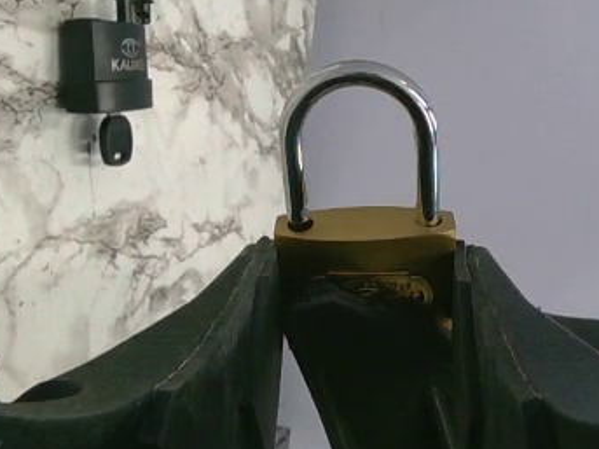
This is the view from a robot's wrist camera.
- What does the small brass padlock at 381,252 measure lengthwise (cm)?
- ~4.7 centimeters
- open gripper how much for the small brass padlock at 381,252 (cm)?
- ~3.1 centimeters
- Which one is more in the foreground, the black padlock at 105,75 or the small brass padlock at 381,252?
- the small brass padlock
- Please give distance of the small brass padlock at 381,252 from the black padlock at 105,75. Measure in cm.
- ~26.7 centimeters
